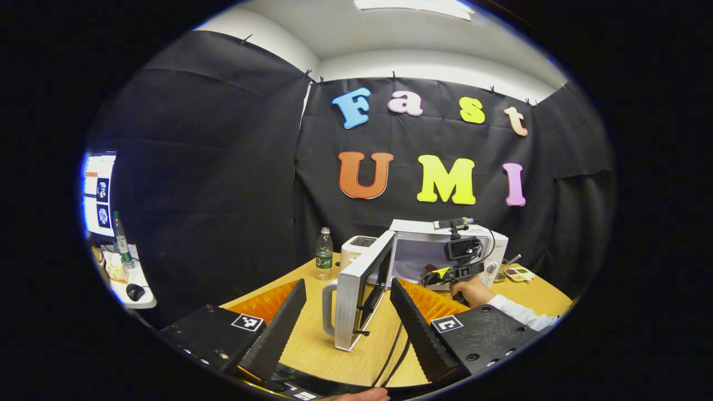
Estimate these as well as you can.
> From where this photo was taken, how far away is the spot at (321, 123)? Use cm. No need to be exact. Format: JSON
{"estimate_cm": 101}
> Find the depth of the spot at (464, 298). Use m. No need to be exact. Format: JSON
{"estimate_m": 0.28}
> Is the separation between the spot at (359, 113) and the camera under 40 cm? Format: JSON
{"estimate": false}
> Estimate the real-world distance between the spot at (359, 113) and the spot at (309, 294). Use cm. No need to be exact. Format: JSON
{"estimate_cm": 109}
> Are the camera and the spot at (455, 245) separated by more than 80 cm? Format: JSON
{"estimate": false}
